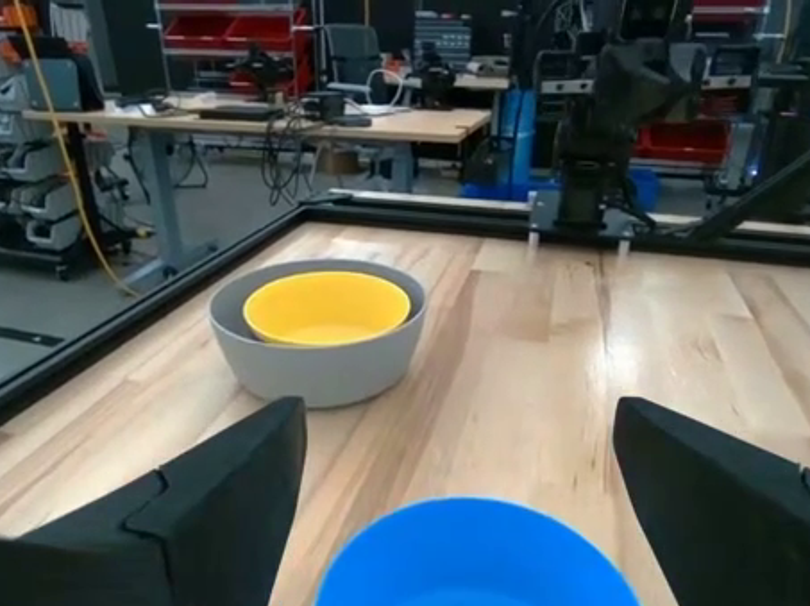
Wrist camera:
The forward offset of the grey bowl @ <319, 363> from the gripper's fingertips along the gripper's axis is 9.4 inches.
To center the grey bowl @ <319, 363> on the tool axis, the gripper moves 2.8 inches left and 3.6 inches down.
